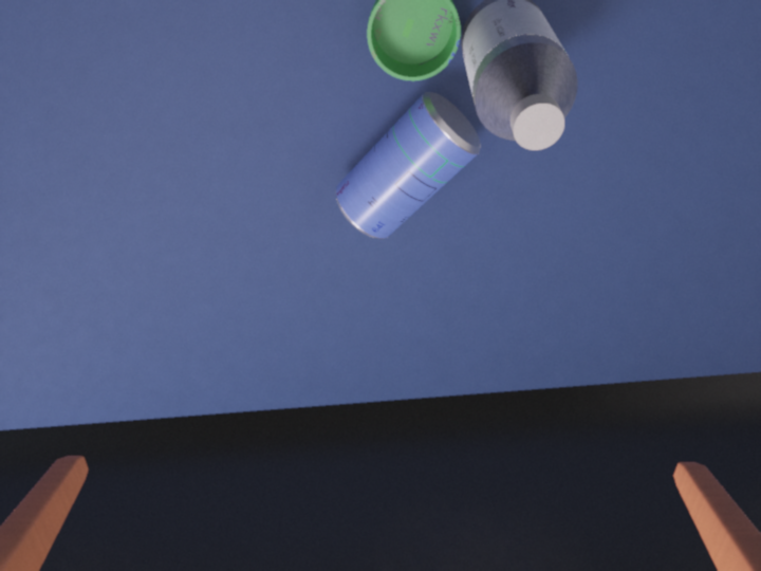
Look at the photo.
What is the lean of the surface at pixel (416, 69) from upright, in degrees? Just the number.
3
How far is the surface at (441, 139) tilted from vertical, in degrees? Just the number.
74
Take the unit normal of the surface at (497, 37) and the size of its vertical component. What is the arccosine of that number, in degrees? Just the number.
90
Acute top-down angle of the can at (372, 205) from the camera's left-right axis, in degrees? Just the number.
49
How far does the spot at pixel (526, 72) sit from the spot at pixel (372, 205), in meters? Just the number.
0.181
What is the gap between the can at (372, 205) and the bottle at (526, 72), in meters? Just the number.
0.031
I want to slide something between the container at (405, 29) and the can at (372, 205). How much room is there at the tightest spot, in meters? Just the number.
0.014
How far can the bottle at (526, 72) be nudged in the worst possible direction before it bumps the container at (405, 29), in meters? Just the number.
0.006
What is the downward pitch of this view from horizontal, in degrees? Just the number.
49
